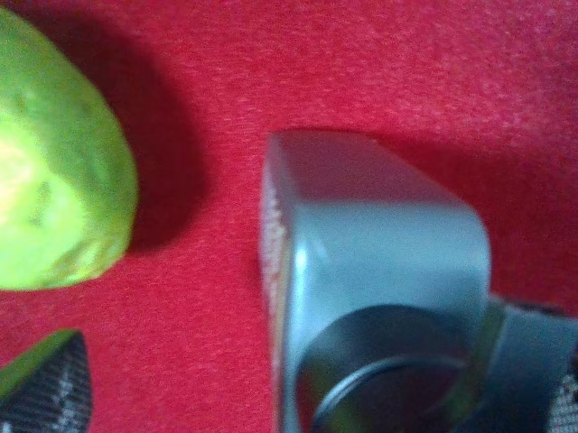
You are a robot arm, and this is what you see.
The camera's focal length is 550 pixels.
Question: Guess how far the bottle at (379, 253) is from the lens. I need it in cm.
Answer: About 9.2 cm

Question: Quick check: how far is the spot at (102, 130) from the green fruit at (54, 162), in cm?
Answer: About 1.9 cm

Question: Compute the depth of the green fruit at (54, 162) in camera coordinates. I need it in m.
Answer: About 0.130 m

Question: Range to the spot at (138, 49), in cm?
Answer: About 17.3 cm

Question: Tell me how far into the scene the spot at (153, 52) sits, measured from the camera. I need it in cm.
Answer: About 17.3 cm

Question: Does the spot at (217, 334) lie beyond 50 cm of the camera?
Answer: No

